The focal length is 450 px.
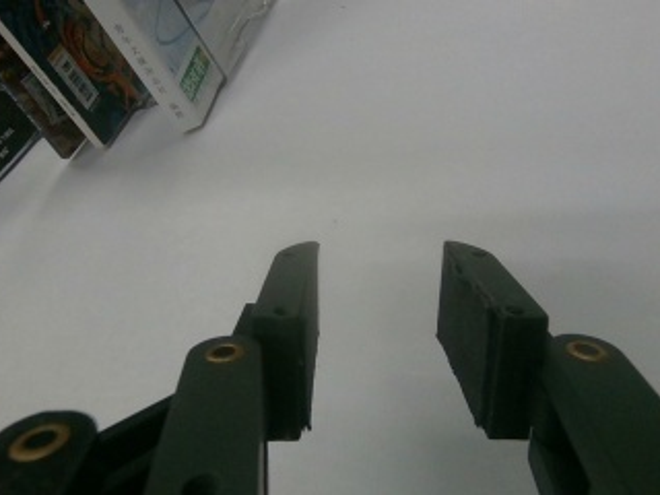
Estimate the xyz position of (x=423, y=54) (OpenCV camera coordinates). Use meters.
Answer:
(0.052, -0.107, 0.247)

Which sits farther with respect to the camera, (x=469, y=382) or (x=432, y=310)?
(x=432, y=310)

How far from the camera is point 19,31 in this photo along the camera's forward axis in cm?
26.8

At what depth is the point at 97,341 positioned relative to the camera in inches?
8.25

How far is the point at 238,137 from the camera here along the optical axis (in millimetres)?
270

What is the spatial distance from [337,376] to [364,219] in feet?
0.225

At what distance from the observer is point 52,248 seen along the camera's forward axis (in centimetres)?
27.8

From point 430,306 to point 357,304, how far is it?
2.7 centimetres

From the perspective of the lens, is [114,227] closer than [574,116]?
No

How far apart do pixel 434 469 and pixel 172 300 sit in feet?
0.448

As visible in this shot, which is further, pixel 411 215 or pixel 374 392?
pixel 411 215

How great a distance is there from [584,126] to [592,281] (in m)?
0.072

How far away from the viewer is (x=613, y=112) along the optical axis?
17.3 centimetres

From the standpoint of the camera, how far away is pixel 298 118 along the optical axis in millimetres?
257

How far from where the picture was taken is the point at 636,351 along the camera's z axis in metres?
0.120

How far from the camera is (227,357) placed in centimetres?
7.1

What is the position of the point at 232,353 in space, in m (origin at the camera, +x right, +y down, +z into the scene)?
(-0.016, 0.017, 0.072)

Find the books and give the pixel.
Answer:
(58, 71)
